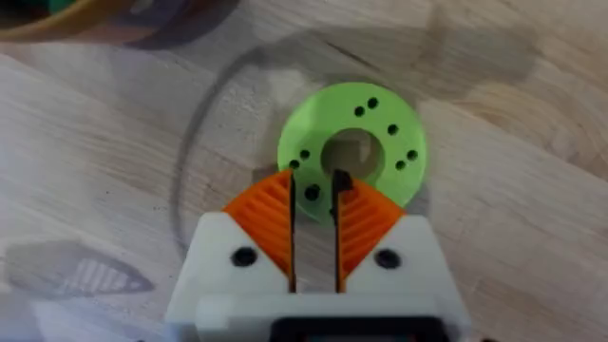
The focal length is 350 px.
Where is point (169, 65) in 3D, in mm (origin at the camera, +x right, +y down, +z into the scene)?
(-84, -61, 211)

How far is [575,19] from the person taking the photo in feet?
0.657

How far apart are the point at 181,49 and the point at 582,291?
0.311 meters

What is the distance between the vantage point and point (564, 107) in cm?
21.2

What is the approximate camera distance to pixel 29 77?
215 millimetres

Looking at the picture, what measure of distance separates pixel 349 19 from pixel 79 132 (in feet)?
0.601

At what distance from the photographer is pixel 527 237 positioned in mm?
233

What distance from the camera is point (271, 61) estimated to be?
0.688 feet

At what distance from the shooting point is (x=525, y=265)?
0.237 metres

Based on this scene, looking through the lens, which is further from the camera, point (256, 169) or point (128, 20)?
point (256, 169)

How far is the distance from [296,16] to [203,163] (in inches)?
4.25

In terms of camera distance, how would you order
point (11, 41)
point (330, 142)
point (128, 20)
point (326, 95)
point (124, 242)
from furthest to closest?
point (124, 242) > point (330, 142) > point (326, 95) > point (128, 20) > point (11, 41)

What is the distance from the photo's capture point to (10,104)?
8.62 inches

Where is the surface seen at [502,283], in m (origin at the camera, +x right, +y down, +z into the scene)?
(0.135, 0.082, 0.241)

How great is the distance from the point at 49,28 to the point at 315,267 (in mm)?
194

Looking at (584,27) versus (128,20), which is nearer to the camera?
(128,20)

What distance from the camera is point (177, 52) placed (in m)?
0.210
